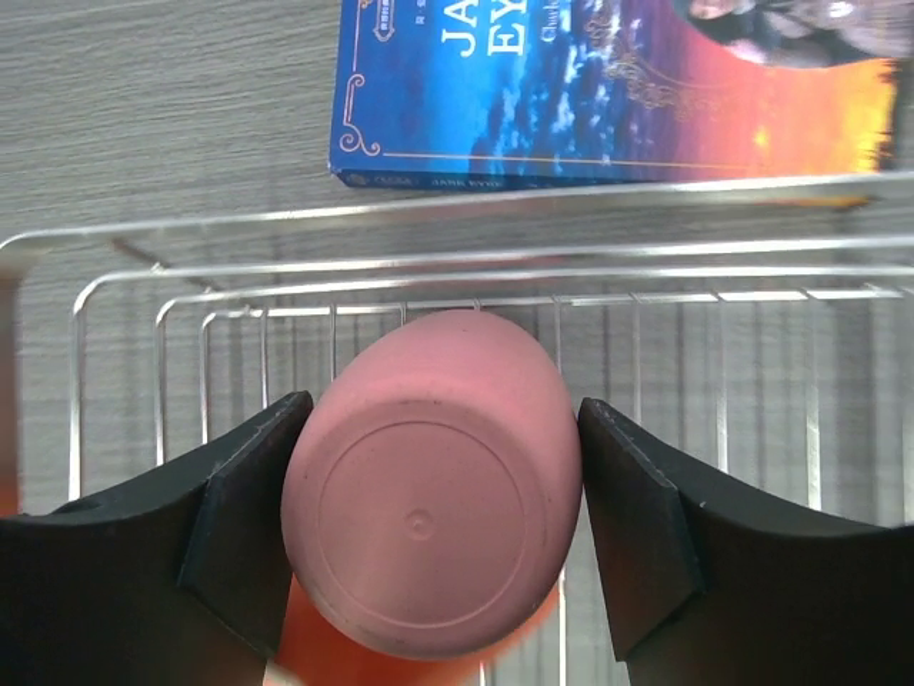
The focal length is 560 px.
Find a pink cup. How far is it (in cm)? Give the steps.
Position in the image: (433, 492)
Opposite edges: (299, 440), (574, 526)
Size in the image = sqrt((574 - 299)**2 + (526 - 440)**2) = 288 px
Physical size ~ 5.4 cm
Depth = focal length * physical size / size in the image = 560 * 5.4 / 288 = 10.5 cm
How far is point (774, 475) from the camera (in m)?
0.222
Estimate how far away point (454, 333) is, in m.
0.121
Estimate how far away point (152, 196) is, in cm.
26.8
